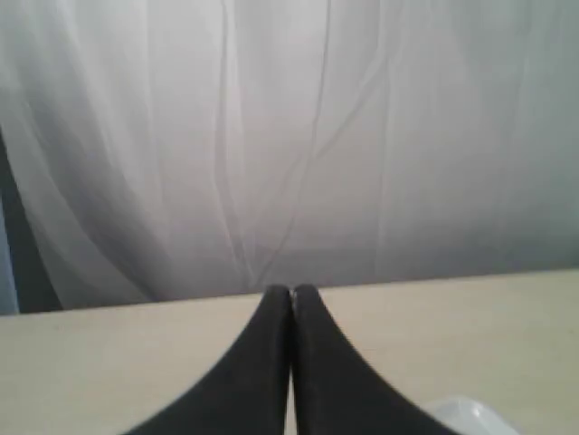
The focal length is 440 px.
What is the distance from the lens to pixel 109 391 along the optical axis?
0.49 m

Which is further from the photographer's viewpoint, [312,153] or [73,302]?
[73,302]

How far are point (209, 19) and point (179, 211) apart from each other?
1.131ft

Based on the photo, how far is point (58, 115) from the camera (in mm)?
792

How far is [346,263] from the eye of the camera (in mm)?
897

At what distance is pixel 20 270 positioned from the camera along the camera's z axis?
0.96 metres

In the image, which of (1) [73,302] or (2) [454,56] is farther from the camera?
(1) [73,302]

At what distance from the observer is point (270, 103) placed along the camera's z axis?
79.8 cm

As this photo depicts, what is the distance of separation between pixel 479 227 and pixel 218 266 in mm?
527

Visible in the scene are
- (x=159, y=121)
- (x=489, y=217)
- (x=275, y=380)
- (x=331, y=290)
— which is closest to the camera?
(x=275, y=380)

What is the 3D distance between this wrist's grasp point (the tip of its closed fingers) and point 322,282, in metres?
0.80

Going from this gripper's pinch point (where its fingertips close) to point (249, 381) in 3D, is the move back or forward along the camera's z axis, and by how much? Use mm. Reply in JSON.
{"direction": "back", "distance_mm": 47}

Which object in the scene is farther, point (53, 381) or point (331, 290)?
point (331, 290)

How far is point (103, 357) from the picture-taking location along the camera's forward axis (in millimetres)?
548

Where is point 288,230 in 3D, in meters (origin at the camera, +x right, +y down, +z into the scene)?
(0.000, 0.064, 0.862)

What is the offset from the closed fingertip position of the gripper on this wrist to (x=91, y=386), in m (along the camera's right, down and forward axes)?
(-0.220, 0.178, 0.380)

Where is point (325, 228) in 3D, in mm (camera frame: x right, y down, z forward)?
(73, 61, 869)

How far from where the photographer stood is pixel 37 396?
483 mm

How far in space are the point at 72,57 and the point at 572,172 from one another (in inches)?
36.93

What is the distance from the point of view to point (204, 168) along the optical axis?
2.691ft

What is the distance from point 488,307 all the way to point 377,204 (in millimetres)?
272

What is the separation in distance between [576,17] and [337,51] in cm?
41.2

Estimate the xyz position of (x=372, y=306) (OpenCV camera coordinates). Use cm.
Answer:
(12.8, 16.5, 67.6)

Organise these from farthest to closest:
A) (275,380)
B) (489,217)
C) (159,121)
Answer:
1. (489,217)
2. (159,121)
3. (275,380)

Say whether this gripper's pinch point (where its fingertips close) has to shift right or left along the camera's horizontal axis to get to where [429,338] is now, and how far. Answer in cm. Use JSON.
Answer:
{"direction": "right", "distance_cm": 18.7}

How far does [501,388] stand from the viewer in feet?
1.67

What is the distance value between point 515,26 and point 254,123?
0.48 metres
